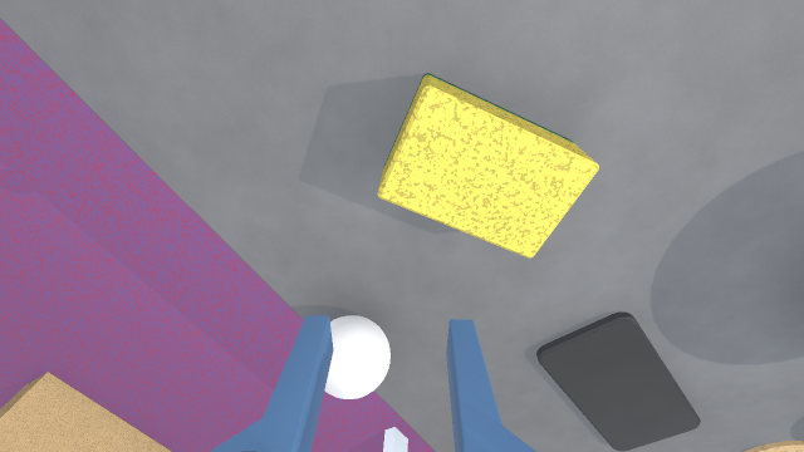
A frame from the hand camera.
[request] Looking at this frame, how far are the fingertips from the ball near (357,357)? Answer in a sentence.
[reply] From the end effector fingertips to the ball near (357,357) it is 0.158 m.
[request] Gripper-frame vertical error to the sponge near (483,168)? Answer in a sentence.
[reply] The TCP, moving up or down in the tool frame to center on the sponge near (483,168), needs to go 0.005 m up.
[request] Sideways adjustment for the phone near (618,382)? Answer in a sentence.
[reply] The left/right gap between the gripper fingers and the phone near (618,382) measures 0.173 m to the right.
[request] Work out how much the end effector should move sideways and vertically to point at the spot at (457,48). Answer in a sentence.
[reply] Centering the claw on the spot at (457,48) means moving it 0.028 m to the right and 0.053 m up.
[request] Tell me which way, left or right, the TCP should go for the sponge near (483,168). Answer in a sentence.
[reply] Horizontally, the sponge near (483,168) is offset from the gripper to the right.
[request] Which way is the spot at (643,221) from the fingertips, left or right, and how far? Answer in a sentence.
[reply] The off-center distance of the spot at (643,221) from the gripper centerline is 0.152 m to the right.
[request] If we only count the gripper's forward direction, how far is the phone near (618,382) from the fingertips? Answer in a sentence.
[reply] Only counting the approach direction, the phone near (618,382) is forward of the fingertip plane by 0.126 m.
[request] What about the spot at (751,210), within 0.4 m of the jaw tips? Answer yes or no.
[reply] Yes.
